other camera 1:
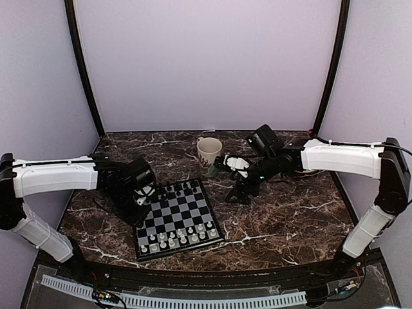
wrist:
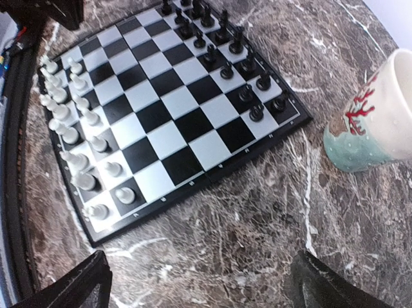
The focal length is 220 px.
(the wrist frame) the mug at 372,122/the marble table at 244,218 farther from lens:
the marble table
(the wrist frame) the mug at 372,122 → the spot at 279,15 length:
0.260 m
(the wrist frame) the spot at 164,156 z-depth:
0.220 m
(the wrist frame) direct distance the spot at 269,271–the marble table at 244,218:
0.066 m
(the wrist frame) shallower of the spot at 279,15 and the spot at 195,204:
the spot at 195,204
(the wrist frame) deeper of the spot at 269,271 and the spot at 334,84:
the spot at 334,84
